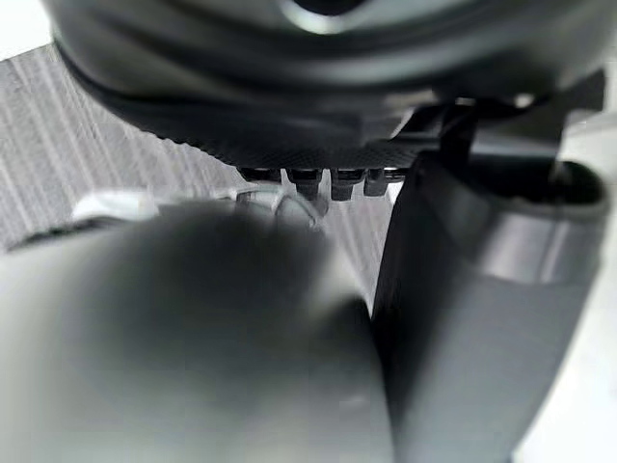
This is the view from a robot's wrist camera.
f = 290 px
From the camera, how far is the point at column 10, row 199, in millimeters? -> It's 531 mm away.
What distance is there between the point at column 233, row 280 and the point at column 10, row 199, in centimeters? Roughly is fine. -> Around 74 cm, point to point.
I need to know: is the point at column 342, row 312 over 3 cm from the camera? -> Yes.
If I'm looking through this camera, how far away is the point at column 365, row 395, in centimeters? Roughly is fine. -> The depth is 6 cm.
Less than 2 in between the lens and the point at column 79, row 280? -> No.
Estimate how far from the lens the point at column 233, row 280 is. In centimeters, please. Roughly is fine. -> Around 7 cm.
